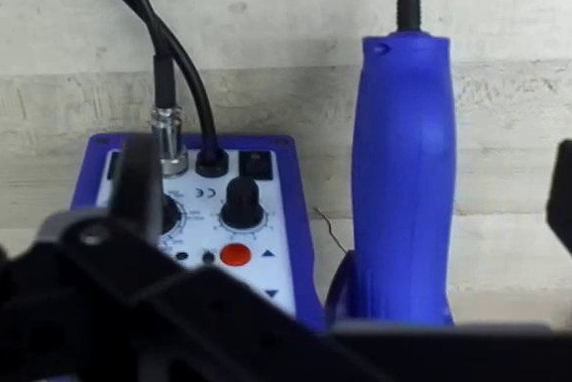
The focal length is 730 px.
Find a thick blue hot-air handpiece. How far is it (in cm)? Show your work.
Location: (404, 116)
Endpoints: (352, 176), (454, 178)
Size in the image = √((454 - 352)² + (178 - 176)²) = 102 px
Actual size ≈ 3.7 cm
Distance = focal length × actual size / size in the image = 730 × 3.7 / 102 = 26.5 cm
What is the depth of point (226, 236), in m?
0.295
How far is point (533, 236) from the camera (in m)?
0.396
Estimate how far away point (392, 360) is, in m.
0.091
